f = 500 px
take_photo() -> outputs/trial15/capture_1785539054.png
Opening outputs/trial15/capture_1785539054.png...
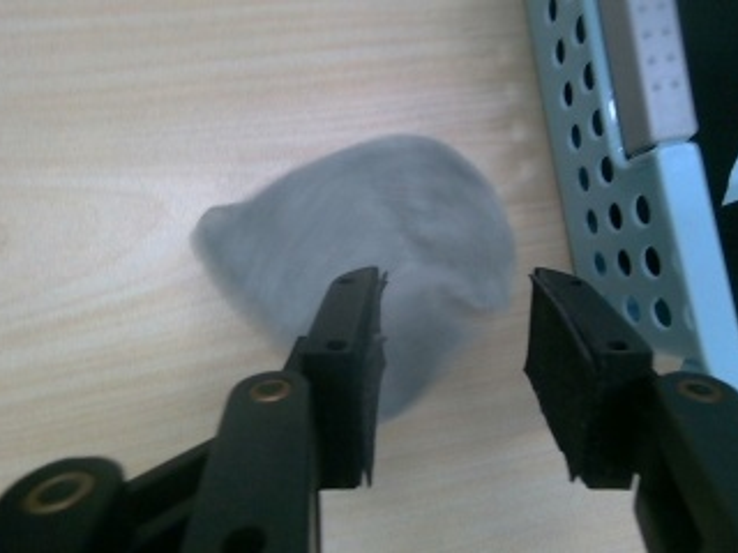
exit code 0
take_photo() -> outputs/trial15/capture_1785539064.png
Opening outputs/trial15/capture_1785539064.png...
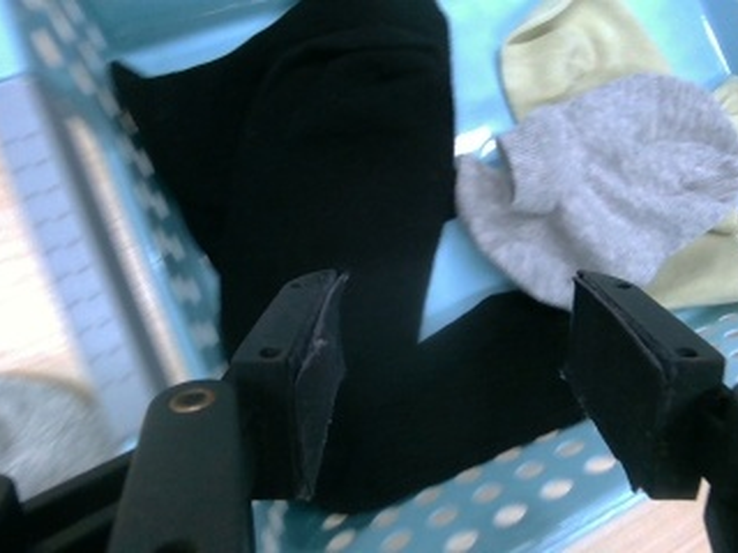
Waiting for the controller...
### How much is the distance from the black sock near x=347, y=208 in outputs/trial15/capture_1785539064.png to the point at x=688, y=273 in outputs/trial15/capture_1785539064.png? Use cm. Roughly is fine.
Going straight from the black sock near x=347, y=208 in outputs/trial15/capture_1785539064.png to the point at x=688, y=273 in outputs/trial15/capture_1785539064.png covers 15 cm.

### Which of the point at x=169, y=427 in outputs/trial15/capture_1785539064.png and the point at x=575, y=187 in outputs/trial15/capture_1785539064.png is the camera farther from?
Comparing how far the point at x=169, y=427 in outputs/trial15/capture_1785539064.png and the point at x=575, y=187 in outputs/trial15/capture_1785539064.png are from the camera, the farther is the point at x=575, y=187 in outputs/trial15/capture_1785539064.png.

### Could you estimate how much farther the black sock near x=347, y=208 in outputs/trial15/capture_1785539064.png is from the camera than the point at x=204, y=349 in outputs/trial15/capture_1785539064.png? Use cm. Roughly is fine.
Behind the point at x=204, y=349 in outputs/trial15/capture_1785539064.png, at a greater camera distance, sits the black sock near x=347, y=208 in outputs/trial15/capture_1785539064.png, by 4 cm.

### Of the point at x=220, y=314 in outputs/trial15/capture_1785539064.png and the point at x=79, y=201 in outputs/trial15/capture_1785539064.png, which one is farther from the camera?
For the point at x=79, y=201 in outputs/trial15/capture_1785539064.png versus the point at x=220, y=314 in outputs/trial15/capture_1785539064.png, the deeper object is the point at x=220, y=314 in outputs/trial15/capture_1785539064.png.

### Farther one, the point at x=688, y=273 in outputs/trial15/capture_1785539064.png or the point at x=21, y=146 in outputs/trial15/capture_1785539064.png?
Of the pair the point at x=688, y=273 in outputs/trial15/capture_1785539064.png and the point at x=21, y=146 in outputs/trial15/capture_1785539064.png, the one farther out is the point at x=688, y=273 in outputs/trial15/capture_1785539064.png.

